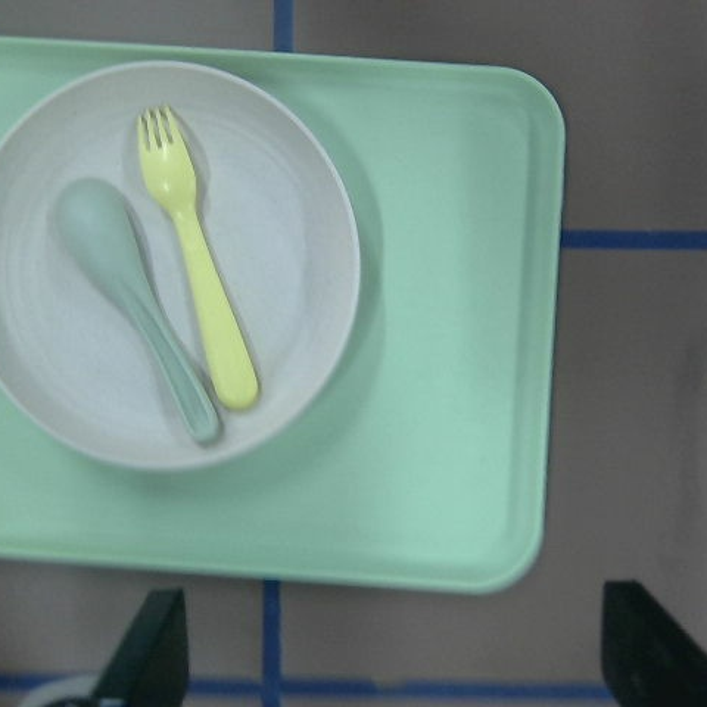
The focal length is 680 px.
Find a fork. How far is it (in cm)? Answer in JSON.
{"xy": [167, 168], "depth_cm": 35.1}
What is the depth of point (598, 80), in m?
0.369
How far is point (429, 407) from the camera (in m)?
0.361
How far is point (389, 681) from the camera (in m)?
0.359
